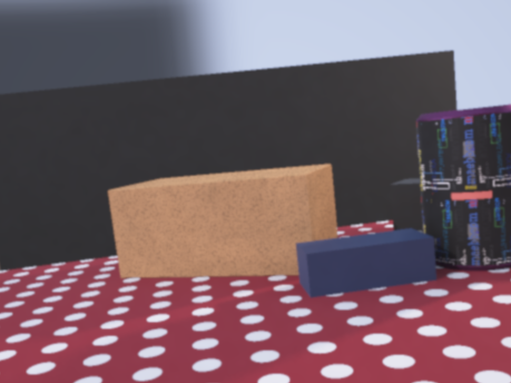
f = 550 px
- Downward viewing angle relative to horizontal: 6°
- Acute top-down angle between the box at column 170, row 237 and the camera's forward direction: 70°
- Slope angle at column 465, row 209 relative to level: 90°
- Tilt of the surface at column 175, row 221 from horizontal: 90°
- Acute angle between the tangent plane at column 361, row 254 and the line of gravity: 0°
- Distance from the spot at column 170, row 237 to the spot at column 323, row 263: 15 centimeters
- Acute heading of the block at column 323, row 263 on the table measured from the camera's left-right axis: 6°
